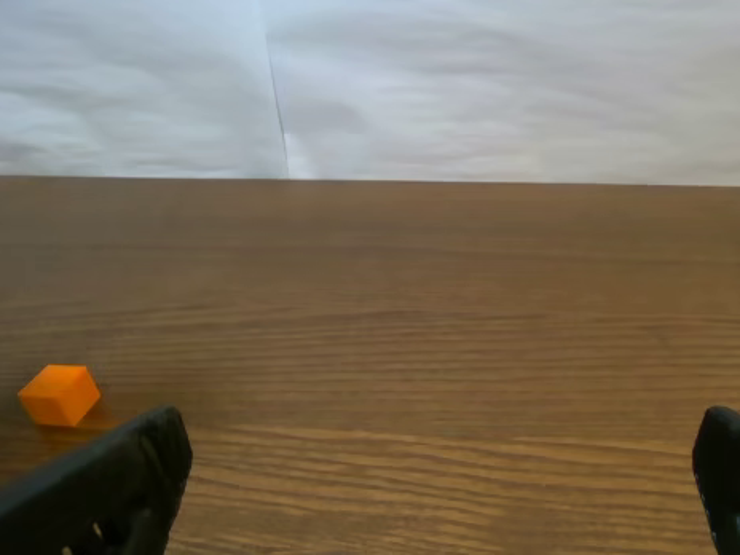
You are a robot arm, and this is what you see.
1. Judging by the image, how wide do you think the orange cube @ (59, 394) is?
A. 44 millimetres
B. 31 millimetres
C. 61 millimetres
A
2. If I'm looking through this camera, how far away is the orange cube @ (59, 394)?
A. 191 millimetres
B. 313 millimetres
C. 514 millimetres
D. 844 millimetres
B
